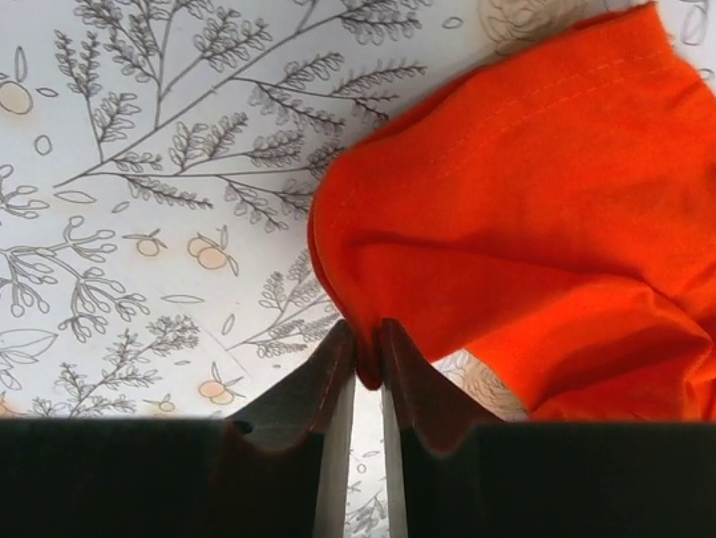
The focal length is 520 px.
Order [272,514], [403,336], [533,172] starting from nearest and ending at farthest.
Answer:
[272,514] → [403,336] → [533,172]

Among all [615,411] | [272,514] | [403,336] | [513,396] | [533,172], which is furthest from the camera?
[513,396]

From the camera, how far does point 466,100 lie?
13.6 centimetres

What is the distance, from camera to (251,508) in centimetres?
5.2

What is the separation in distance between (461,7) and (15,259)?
15.8 centimetres

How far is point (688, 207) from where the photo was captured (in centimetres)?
15.4

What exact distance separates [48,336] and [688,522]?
0.693 ft

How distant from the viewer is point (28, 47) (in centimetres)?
13.3

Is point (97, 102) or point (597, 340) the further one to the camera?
point (597, 340)

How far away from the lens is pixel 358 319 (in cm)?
15.4

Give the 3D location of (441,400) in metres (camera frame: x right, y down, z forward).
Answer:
(0.014, 0.022, 0.086)

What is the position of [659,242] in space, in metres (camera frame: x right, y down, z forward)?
(0.095, -0.008, 0.161)

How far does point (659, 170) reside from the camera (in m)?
0.15

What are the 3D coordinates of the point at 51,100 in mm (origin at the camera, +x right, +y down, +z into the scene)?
(-83, -46, 141)

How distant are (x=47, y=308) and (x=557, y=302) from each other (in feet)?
0.57

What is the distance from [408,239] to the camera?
0.537ft

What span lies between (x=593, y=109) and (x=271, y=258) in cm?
10.7

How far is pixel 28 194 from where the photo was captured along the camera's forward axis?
0.520ft

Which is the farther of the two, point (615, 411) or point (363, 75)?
point (615, 411)

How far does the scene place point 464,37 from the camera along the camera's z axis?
13.3cm

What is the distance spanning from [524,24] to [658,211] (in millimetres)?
72

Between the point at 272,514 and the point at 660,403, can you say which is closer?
the point at 272,514

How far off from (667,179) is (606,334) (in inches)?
2.28
